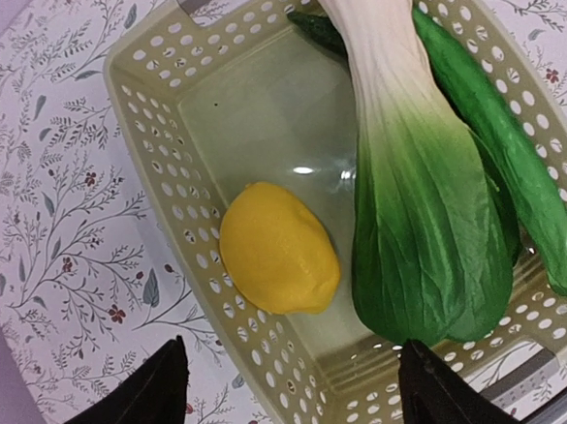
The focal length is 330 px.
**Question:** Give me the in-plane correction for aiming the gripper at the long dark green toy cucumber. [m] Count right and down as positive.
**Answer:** [0.116, -0.051]

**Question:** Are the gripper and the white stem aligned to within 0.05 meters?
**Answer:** no

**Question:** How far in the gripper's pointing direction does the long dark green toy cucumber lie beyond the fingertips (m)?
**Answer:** 0.097

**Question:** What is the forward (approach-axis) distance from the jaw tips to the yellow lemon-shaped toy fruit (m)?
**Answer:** 0.081

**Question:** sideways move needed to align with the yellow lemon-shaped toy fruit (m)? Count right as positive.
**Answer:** -0.009

